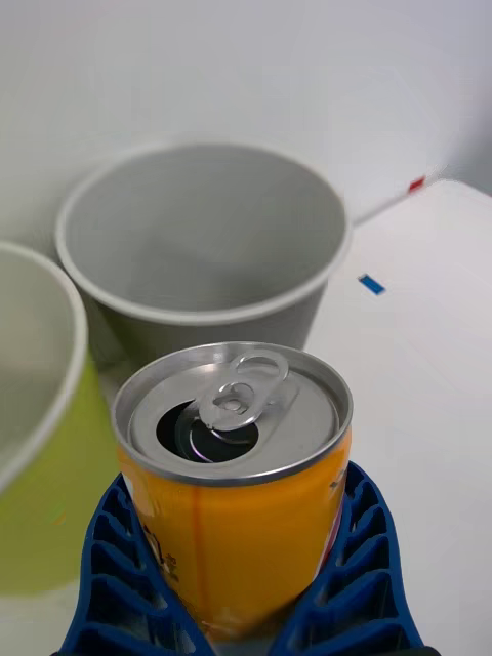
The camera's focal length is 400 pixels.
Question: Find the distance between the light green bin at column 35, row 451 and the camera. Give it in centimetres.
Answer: 18.0

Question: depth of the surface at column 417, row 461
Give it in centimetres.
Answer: 40.4

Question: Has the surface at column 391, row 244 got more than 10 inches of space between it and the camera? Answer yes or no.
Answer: yes

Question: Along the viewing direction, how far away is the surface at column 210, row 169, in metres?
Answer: 0.357

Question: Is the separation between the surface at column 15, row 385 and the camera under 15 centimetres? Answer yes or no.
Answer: no

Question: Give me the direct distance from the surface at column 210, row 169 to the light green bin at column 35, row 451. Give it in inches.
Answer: 10.7

